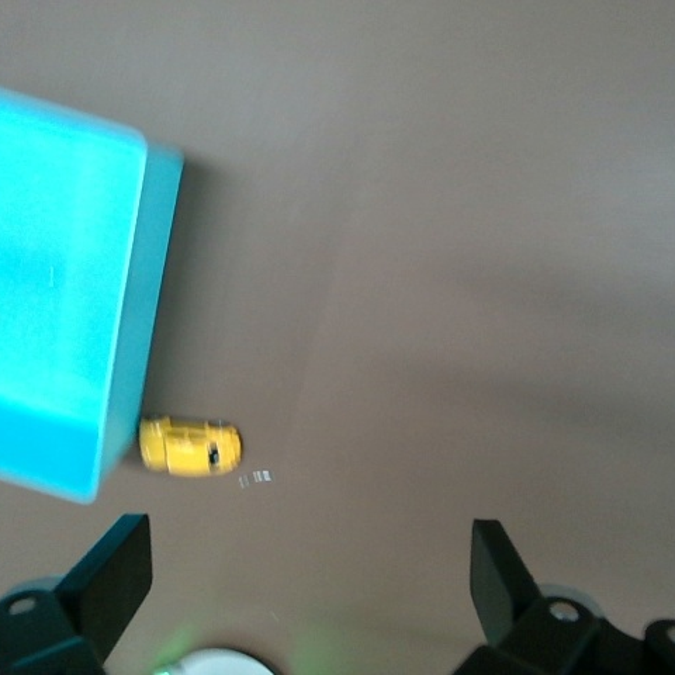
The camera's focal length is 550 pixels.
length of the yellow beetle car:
0.11 metres
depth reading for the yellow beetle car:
0.55 metres
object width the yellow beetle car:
0.06 metres
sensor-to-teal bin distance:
0.53 metres
